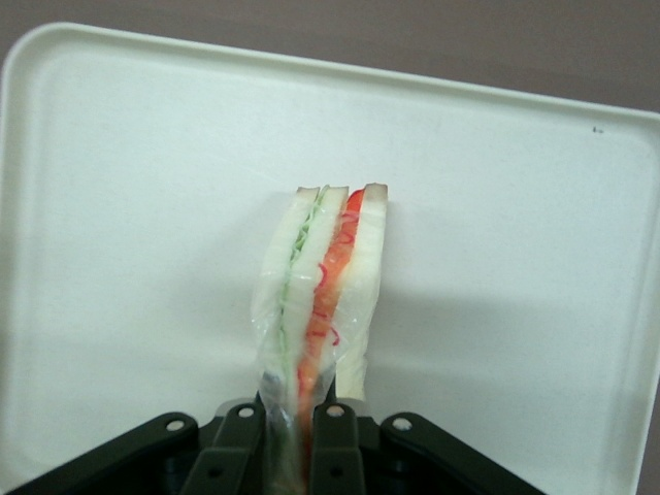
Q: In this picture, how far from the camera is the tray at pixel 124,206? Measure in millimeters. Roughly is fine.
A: That's 224 mm.
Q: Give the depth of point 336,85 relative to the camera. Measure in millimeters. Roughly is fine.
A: Roughly 222 mm from the viewpoint.
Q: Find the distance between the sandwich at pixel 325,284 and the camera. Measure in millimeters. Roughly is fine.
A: Close to 146 mm.
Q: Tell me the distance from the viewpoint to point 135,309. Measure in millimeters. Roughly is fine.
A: It's 228 mm away.
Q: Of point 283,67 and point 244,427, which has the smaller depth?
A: It's point 244,427.
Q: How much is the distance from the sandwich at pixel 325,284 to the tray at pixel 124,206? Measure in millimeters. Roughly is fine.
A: I'd say 143 mm.
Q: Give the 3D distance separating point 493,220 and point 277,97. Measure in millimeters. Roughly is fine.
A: Roughly 140 mm in a straight line.
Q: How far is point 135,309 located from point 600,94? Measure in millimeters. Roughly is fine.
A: Around 294 mm.
